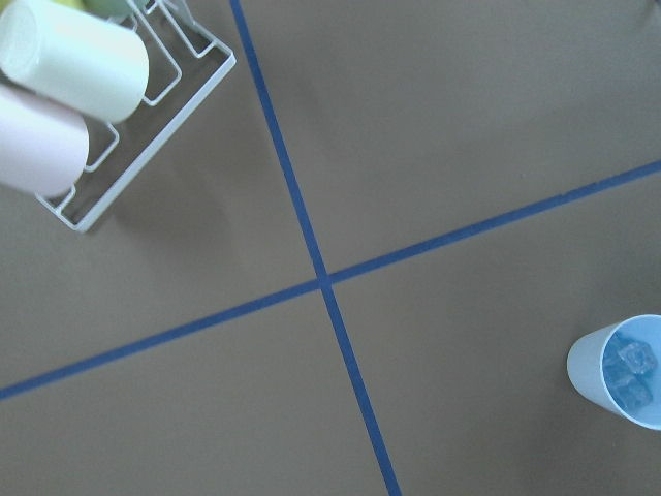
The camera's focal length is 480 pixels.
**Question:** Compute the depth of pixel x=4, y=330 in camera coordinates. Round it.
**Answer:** 44 centimeters

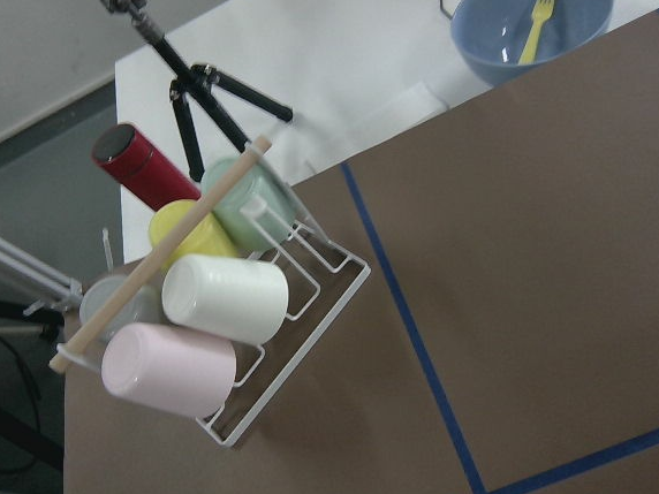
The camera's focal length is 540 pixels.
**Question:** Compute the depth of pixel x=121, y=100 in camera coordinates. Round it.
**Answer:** 109 centimeters

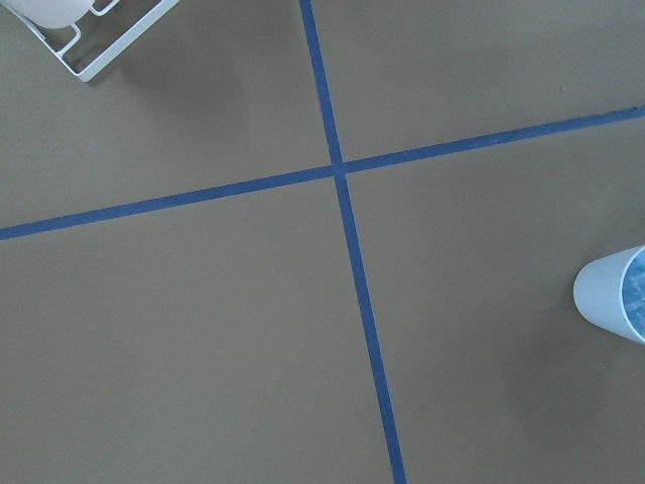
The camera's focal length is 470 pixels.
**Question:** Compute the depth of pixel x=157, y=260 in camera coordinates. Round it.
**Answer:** 40 centimeters

